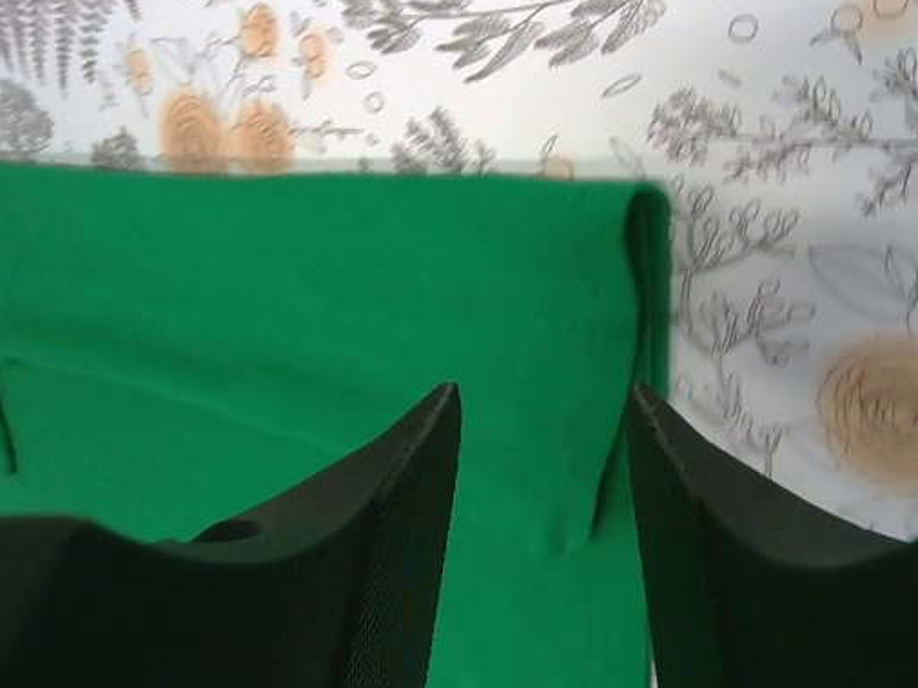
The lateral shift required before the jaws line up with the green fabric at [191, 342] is 14.9 cm to the left.
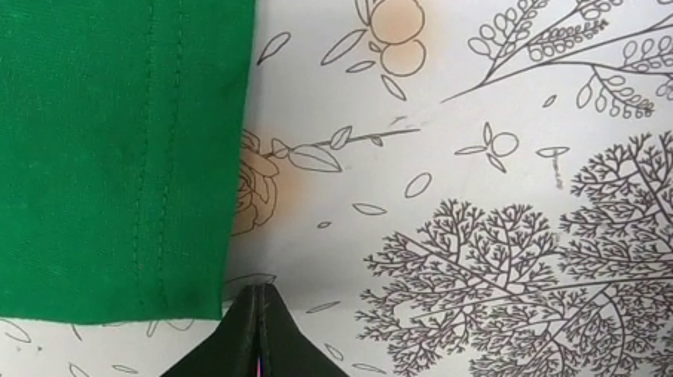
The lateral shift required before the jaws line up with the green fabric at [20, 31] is 4.6 cm to the left.
